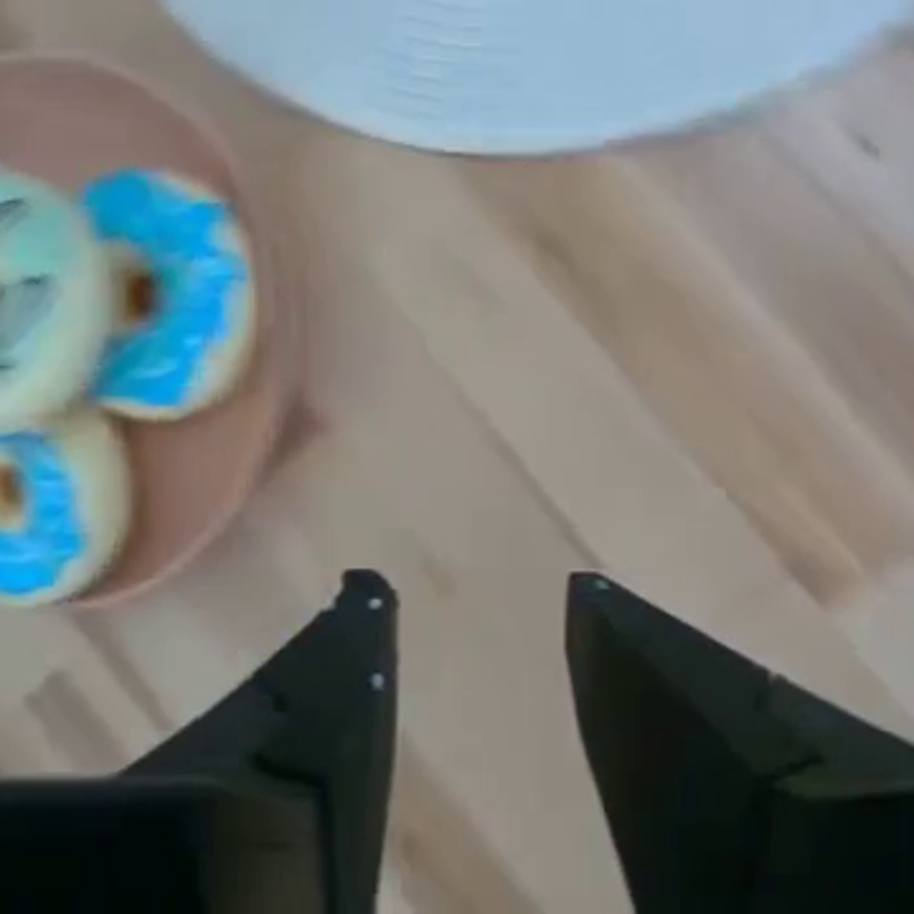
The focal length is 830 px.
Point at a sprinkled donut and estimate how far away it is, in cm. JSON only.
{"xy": [166, 227], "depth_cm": 26.4}
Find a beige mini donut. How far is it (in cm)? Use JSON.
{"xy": [21, 496], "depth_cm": 27.3}
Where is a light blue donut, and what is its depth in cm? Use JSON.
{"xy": [8, 562], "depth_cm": 27.6}
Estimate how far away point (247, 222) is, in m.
0.265
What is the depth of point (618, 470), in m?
0.264
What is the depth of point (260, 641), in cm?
30.4
